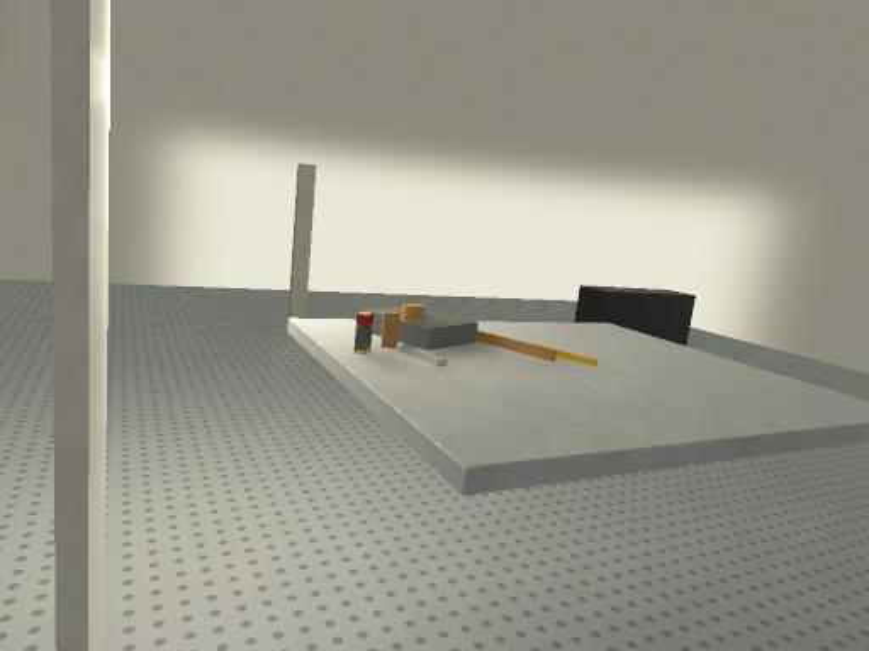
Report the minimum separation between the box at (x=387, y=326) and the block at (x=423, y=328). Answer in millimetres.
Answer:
31 mm
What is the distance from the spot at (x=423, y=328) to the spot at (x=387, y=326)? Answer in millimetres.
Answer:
63 mm
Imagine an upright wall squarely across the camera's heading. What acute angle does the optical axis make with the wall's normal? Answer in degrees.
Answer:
11 degrees
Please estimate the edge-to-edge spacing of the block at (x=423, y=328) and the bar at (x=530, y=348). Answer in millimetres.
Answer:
13 mm
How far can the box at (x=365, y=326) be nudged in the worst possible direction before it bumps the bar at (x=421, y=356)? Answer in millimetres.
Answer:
51 mm
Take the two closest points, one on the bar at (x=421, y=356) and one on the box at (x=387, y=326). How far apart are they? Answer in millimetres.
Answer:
15 mm
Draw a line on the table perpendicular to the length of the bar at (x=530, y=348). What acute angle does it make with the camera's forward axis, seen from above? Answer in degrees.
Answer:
40 degrees
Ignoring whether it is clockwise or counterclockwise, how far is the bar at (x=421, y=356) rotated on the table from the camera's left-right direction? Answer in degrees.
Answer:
51 degrees
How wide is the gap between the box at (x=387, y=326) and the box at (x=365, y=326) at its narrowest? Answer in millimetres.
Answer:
39 mm
